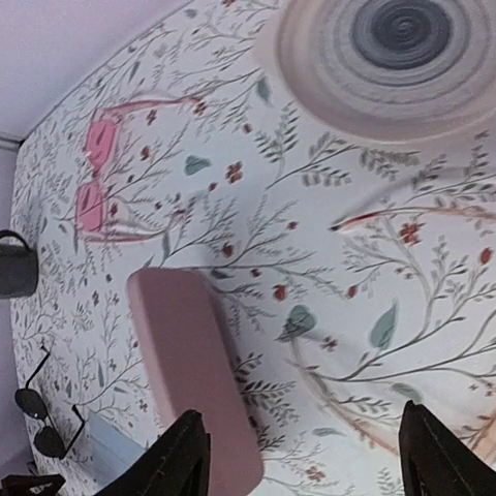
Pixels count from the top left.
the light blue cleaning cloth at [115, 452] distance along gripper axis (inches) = 5.4
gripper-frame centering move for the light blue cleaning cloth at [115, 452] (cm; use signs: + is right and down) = (-22.4, 28.2)
